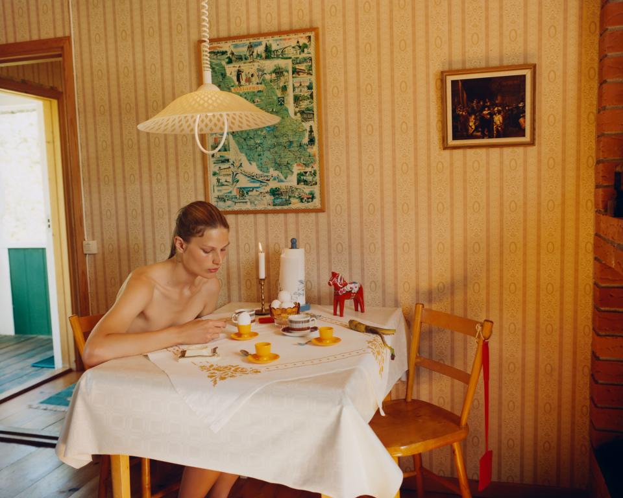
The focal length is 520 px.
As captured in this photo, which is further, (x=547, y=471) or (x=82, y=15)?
(x=82, y=15)

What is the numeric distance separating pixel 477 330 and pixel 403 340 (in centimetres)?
47

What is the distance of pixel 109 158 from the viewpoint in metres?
2.85

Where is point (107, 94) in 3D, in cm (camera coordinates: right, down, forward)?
(-111, -84, 282)

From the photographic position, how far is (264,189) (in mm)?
2613

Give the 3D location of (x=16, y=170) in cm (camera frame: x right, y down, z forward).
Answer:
(-298, -80, 525)

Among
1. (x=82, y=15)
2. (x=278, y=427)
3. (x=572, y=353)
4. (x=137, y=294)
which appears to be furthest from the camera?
(x=82, y=15)

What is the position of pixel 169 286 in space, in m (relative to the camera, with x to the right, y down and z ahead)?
(-0.57, 0.15, 2.11)

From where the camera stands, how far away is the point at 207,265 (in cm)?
204

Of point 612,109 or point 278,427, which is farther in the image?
point 612,109

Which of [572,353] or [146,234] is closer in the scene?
[572,353]

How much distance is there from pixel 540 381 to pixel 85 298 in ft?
7.89

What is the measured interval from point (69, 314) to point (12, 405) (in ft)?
2.91

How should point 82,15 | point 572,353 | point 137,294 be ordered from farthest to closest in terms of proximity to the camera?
1. point 82,15
2. point 572,353
3. point 137,294

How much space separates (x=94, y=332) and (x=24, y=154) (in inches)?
166

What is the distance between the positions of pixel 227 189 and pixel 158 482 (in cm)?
148

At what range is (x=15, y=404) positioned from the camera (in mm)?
3461

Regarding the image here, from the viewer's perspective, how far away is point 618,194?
1.85m

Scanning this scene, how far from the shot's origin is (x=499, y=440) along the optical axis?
95.3 inches

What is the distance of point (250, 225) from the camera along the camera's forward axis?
268 cm

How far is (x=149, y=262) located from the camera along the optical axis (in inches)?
112

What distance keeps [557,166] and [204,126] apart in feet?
5.04

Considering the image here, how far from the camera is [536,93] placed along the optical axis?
2.24 metres
